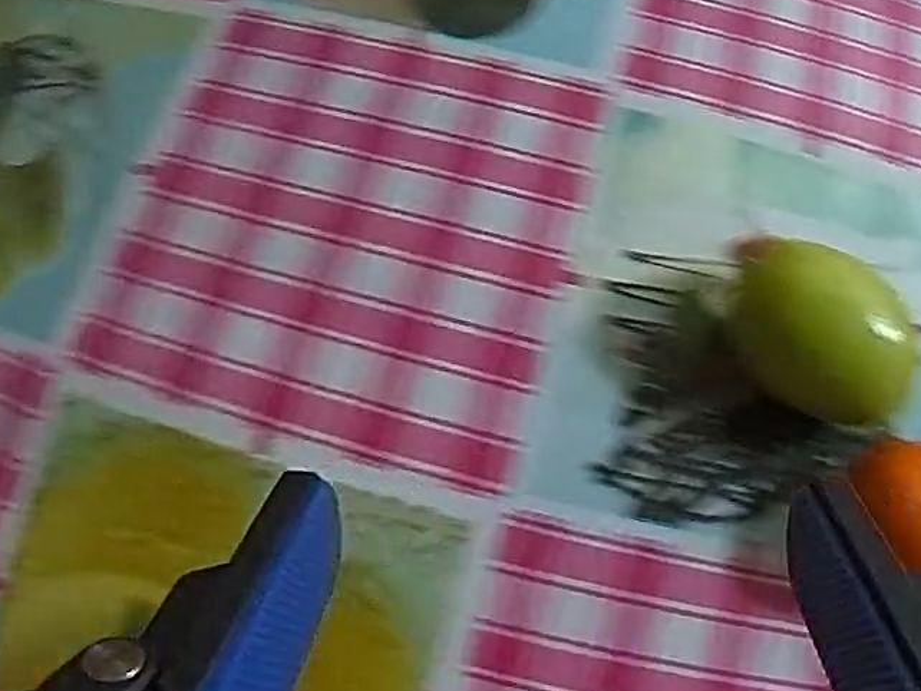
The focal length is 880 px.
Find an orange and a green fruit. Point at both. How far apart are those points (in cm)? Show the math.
Orange: at (910, 489), depth ≈ 18.5 cm
Green fruit: at (822, 334), depth ≈ 19.7 cm
Gap across the image ≈ 4.0 cm
Depth gap = 19.7 - 18.5 = 1.2 cm
Total distance = √(gap across the image² + depth gap²) = √(4.0² + 1.2²) = 4.2 cm
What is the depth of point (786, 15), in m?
0.276
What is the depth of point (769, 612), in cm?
19.9
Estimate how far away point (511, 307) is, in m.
0.228
